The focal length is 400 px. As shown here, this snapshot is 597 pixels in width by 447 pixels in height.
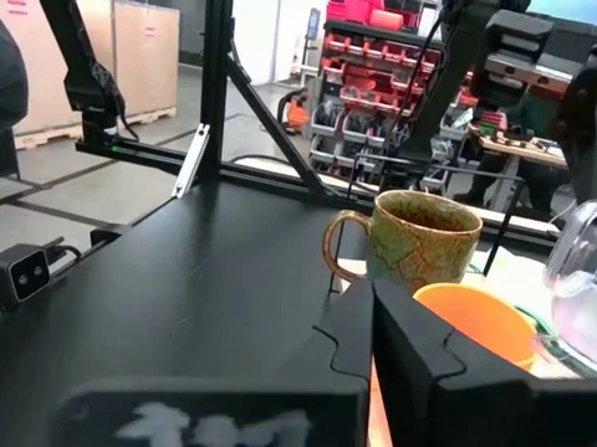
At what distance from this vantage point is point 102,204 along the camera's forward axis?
8.455ft

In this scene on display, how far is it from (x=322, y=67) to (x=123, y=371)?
2.320 meters

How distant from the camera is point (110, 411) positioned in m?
0.036

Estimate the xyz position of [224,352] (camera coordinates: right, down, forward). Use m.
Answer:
(-0.071, 0.125, 0.395)

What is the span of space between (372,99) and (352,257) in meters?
1.955

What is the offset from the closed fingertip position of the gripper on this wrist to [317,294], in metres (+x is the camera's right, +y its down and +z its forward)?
(0.006, 0.070, 0.393)

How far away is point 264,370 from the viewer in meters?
0.380

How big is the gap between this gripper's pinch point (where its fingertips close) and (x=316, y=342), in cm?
4.3

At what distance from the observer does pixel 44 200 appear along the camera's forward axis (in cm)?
252.1

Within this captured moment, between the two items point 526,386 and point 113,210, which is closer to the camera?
point 526,386

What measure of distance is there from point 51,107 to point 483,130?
10.462ft

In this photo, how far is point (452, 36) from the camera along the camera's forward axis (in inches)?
20.38

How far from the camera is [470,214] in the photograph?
38.2 cm

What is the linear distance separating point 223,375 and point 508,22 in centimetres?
35.0

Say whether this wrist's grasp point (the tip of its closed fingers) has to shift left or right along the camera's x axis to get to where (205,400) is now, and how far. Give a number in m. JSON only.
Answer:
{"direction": "left", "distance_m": 0.027}

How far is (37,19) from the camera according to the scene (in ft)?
9.665

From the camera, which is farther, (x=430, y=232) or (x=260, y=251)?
(x=260, y=251)

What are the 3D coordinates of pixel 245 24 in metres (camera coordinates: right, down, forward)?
(-0.577, -2.216, 4.505)

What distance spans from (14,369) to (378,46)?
2.311m

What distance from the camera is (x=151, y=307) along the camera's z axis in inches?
17.33

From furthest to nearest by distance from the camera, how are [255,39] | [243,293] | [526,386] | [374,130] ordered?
[255,39] → [374,130] → [243,293] → [526,386]

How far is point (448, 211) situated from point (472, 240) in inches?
2.76

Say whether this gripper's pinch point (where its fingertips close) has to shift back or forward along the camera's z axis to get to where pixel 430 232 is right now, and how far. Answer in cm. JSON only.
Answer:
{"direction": "forward", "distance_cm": 22.2}

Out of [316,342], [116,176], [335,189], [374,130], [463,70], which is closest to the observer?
[316,342]

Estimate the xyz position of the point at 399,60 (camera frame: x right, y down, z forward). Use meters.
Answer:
(0.572, -0.918, 2.214)

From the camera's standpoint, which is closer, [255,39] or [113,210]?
[113,210]

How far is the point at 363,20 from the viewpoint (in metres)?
2.253
